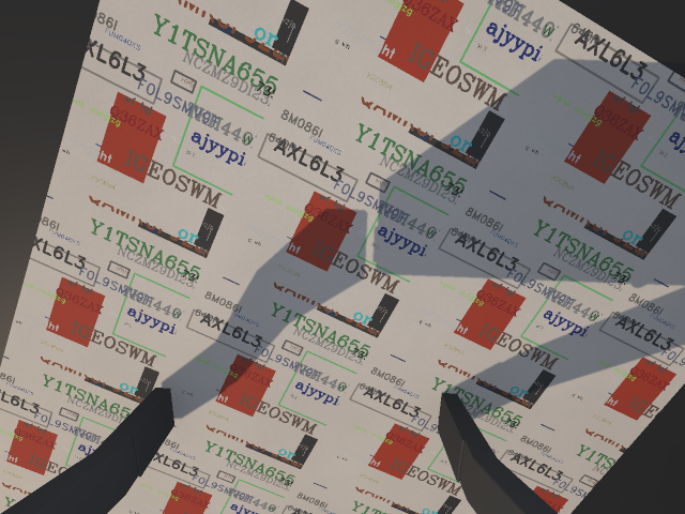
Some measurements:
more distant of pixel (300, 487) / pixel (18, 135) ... pixel (300, 487)
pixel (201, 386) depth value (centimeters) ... 12
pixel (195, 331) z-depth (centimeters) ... 11
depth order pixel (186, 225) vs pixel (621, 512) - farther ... pixel (621, 512)
